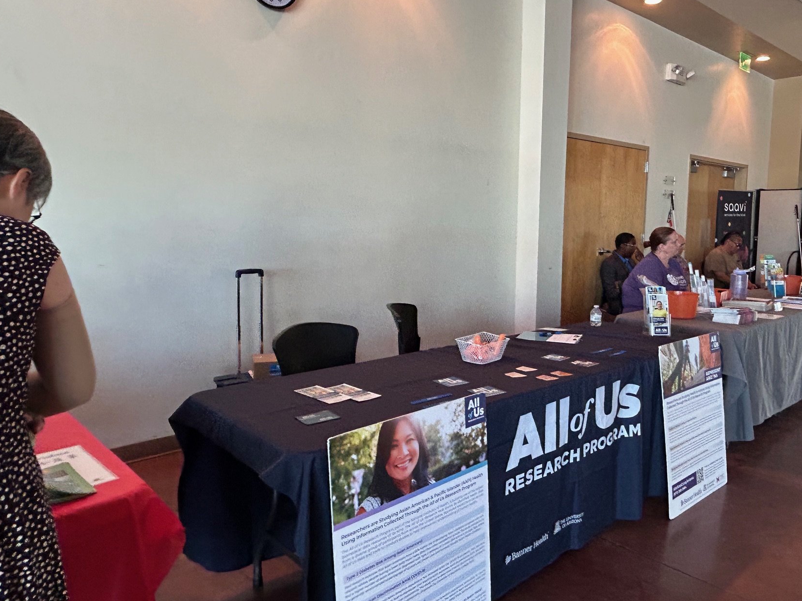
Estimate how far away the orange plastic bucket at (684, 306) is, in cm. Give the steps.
Opposite edges: (668, 304), (697, 304)
Real size ≈ 16.3 cm
Size in the image = 697 - 668 = 29 px
Focal length ≈ 600 px
Distance from the camera = focal length · real size / size in the image = 600 · 16.3 / 29 = 337.2 cm
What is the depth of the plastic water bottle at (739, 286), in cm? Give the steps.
Opposite edges: (738, 268), (735, 300)
Real size ≈ 22.1 cm
Size in the image = √((738 - 735)² + (300 - 268)²) = 32 px
Distance from the camera = focal length · real size / size in the image = 600 · 22.1 / 32 = 414.4 cm
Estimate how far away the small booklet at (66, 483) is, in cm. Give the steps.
Opposite edges: (48, 503), (95, 488)
Real size ≈ 10.5 cm
Size in the image = √((95 - 48)² + (503 - 488)²) = 49 px
Distance from the camera = focal length · real size / size in the image = 600 · 10.5 / 49 = 128.6 cm
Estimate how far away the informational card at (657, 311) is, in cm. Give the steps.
Opposite edges: (656, 286), (658, 335)
Real size ≈ 23.7 cm
Size in the image = √((658 - 656)² + (335 - 286)²) = 49 px
Distance from the camera = focal length · real size / size in the image = 600 · 23.7 / 49 = 290.2 cm
